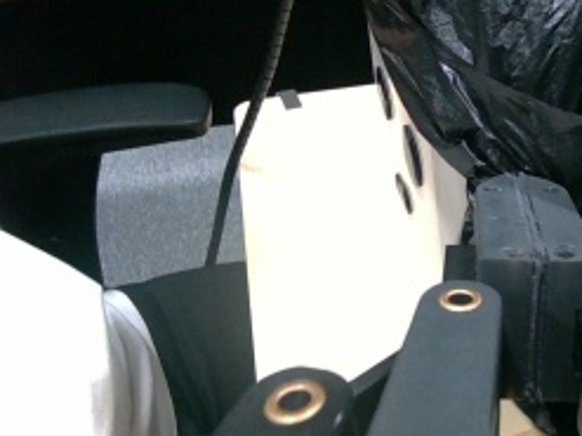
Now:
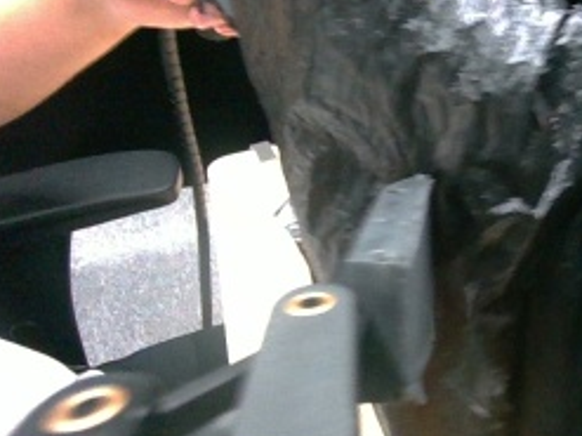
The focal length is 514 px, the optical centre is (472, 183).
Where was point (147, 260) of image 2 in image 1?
[157, 203]
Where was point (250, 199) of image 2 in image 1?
[275, 142]
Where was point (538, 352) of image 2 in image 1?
out of view
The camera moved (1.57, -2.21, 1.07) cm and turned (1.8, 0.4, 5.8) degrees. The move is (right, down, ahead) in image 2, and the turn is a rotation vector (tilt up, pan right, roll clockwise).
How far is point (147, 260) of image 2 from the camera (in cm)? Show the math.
Match in image 1: (157, 203)
Lens distortion: small
Without the rotation = (157, 203) rotated by (-1.8, -0.4, -5.8) degrees = (156, 251)
Disparity in x = 156 − 147 = 9 px, too small to triangulate
Estimated depth ≈ 136.8 cm
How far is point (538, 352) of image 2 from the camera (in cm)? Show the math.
Match in image 1: out of view, so can't triangulate
Estimated depth ≈ 12.6 cm
